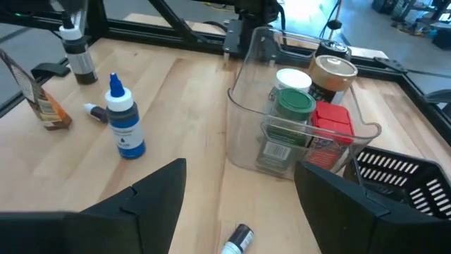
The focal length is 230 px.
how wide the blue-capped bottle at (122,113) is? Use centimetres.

roughly 3.4 centimetres

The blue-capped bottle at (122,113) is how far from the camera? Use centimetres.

roughly 25.3 centimetres

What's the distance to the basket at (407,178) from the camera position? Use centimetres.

roughly 30.1 centimetres

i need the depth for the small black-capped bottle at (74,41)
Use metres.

roughly 0.360 metres

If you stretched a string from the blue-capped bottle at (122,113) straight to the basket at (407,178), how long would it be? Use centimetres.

roughly 36.9 centimetres

